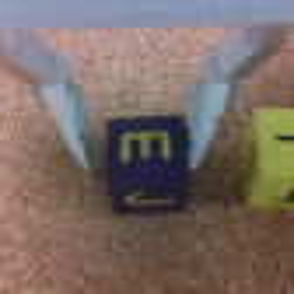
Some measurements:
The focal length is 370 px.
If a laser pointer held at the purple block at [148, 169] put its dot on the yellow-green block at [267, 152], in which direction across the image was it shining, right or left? right
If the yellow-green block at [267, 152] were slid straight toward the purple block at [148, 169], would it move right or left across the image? left
